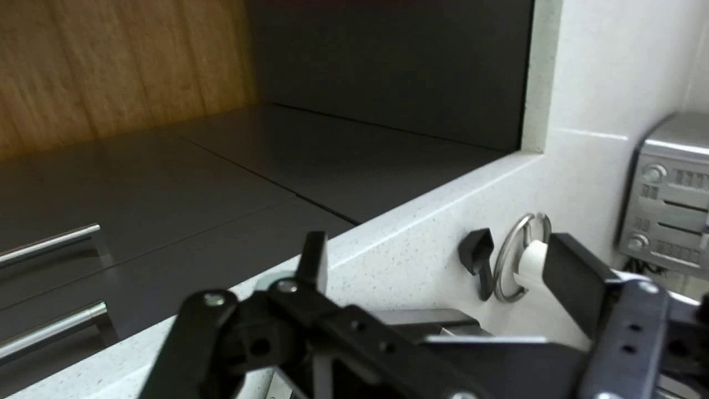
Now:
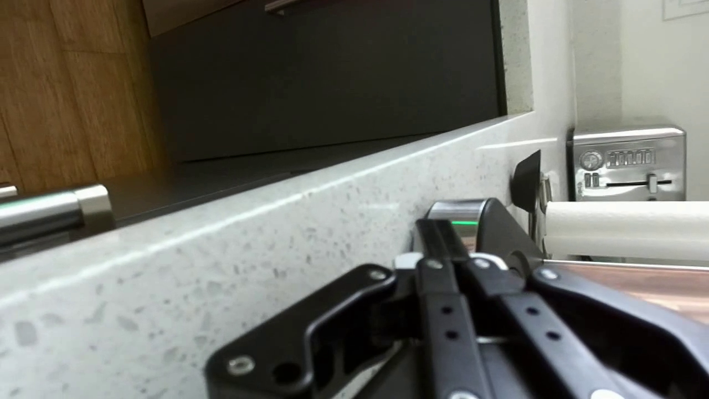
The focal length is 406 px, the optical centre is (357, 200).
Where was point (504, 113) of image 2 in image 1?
[519, 148]
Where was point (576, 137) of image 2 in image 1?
[649, 142]
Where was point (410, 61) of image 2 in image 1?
[446, 72]
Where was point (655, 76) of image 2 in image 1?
out of view
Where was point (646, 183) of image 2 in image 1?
[704, 210]
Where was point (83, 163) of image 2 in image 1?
[195, 96]
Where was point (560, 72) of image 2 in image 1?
[643, 74]
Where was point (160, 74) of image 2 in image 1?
[255, 19]
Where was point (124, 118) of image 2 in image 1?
[227, 55]
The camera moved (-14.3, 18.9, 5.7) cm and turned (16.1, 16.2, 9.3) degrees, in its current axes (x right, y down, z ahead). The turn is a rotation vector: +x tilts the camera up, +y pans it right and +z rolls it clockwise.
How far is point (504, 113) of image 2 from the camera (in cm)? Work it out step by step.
Same point in image 1: (519, 148)
Lens distortion: small
Without the rotation = (519, 148) rotated by (-16.1, -16.2, -9.3) degrees = (395, 248)
Shift in y = 248 − 113 = 135 px
Pixels from centre = 248 − 200 = 48 px
Depth = (focal length × move down − pixels from centre × move ahead) / shift = (406 × 18.9 − 48 × 5.7) / 135 = (7673.4 − 273.6) / 135 = 7399.8 / 135 = 54.8 cm
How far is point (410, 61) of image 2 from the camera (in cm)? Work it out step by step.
Same point in image 1: (446, 72)
Lens distortion: small
Without the rotation = (446, 72) rotated by (-16.1, -16.2, -9.3) degrees = (317, 189)
Shift in y = 189 − 61 = 128 px
Pixels from centre = 189 − 200 = -11 px
Depth = (focal length × move down − pixels from centre × move ahead) / shift = (406 × 18.9 − (-11) × 5.7) / 128 = (7673.4 − (-62.7)) / 128 = 7736.1 / 128 = 60.4 cm
